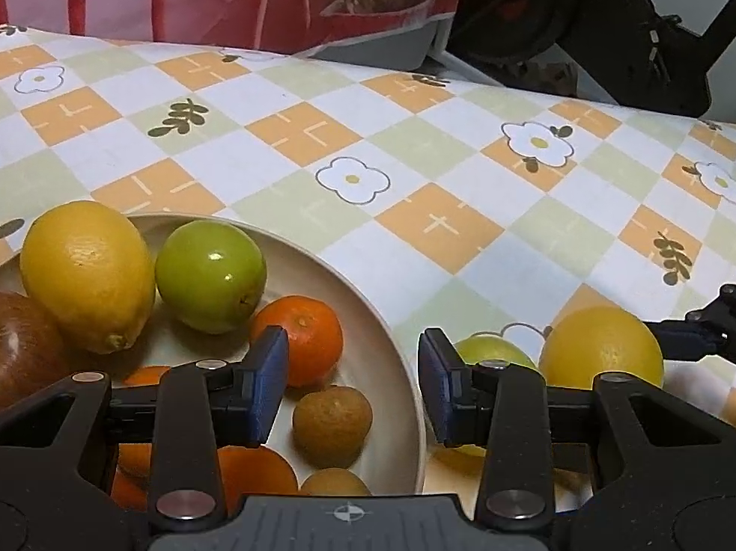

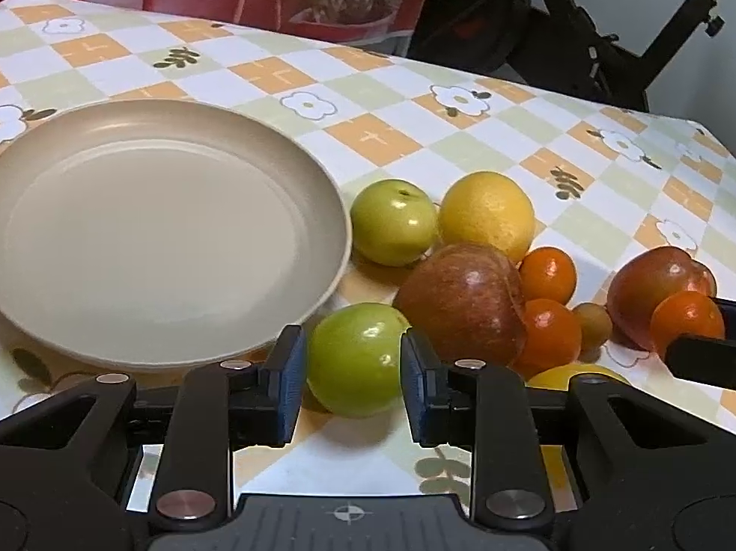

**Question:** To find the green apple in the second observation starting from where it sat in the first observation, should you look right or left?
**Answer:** right

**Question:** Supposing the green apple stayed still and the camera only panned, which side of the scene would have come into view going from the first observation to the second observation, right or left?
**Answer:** left

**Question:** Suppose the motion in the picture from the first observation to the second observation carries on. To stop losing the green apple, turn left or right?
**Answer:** right

